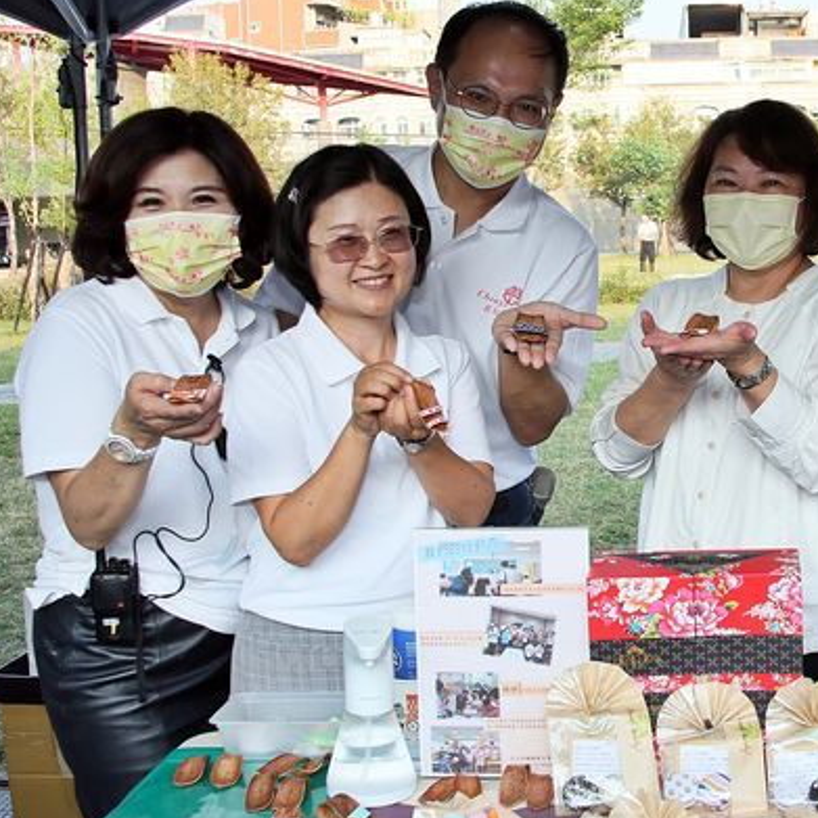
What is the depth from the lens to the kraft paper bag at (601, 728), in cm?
133.3
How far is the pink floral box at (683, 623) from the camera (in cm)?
137.8
